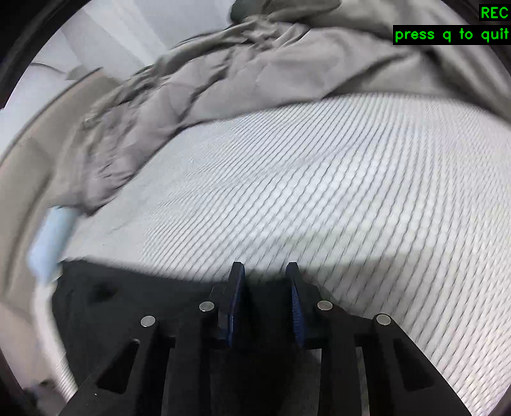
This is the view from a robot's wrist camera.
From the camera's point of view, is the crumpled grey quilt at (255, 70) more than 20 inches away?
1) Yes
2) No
2
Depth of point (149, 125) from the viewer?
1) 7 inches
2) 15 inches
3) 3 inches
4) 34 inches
2
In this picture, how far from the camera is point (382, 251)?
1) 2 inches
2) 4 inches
2
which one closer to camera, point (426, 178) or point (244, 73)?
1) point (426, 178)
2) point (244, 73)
1
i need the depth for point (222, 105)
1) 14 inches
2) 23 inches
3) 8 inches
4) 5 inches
1
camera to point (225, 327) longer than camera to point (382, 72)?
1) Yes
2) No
2
